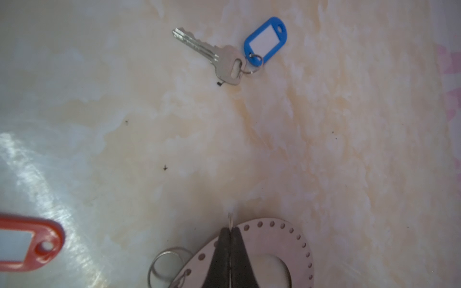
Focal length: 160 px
> Give me the range from the camera to the blue-tagged key. (in mm) Tell me briefly.
The blue-tagged key sits about 129 mm away.
> Width across the blue-tagged key, please. (in mm) Tell me briefly.
Best guess: 23 mm.
